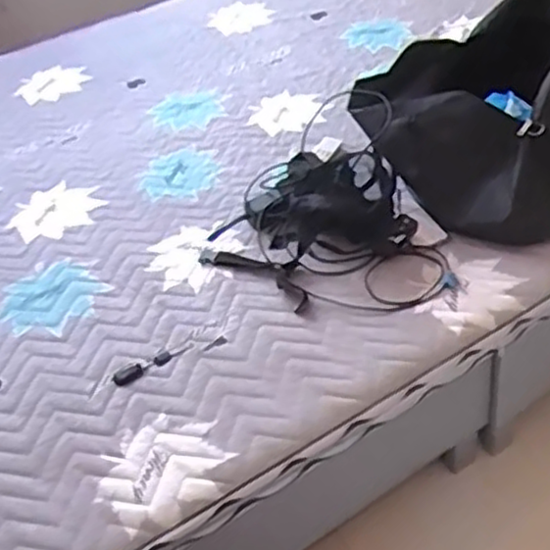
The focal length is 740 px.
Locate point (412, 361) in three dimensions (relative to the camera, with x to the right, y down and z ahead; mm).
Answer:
(235, 147, 1245)

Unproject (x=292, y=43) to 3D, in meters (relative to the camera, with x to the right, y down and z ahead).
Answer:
(0.055, -0.709, 2.232)

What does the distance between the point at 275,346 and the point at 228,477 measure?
257 millimetres

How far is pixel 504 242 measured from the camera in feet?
4.75

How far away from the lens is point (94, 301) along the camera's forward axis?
1.48m

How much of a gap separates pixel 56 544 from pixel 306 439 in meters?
0.39

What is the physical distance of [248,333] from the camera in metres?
1.36

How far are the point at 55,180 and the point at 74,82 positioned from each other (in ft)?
1.84

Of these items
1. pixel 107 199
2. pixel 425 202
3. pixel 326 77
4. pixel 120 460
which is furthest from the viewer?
pixel 326 77

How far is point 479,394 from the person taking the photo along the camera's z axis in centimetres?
133.6

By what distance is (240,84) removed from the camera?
6.744ft

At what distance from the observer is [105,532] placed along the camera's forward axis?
3.646 feet

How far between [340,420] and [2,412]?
1.902 ft

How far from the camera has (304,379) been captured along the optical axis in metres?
1.26

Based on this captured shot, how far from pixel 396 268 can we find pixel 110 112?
106.7 cm

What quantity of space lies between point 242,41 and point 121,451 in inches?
57.59

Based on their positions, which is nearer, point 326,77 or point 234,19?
point 326,77

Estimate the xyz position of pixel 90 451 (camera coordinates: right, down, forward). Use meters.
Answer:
(-0.290, 0.279, 1.211)

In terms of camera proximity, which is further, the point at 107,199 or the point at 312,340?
the point at 107,199

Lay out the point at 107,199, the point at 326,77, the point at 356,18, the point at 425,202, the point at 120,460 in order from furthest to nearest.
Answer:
the point at 356,18, the point at 326,77, the point at 107,199, the point at 425,202, the point at 120,460

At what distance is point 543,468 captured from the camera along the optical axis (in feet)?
5.18

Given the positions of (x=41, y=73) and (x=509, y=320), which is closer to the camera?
(x=509, y=320)

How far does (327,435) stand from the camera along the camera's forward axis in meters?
1.19
